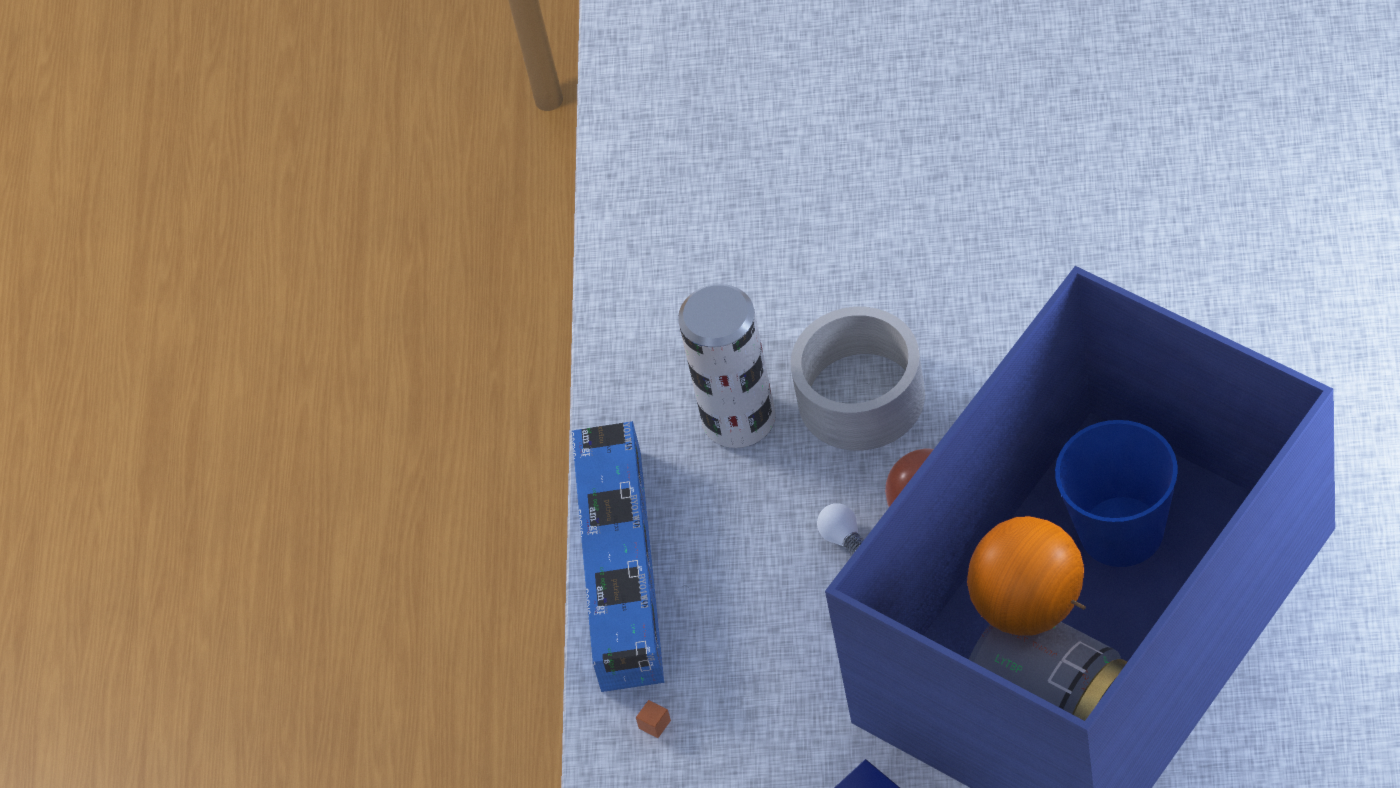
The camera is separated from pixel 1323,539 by 2.87 m.
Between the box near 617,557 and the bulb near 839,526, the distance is 0.16 m.
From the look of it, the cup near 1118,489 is 2.91 m from the camera.
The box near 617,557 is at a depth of 2.90 m.
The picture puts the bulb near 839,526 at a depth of 2.91 m.
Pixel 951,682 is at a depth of 2.69 m.
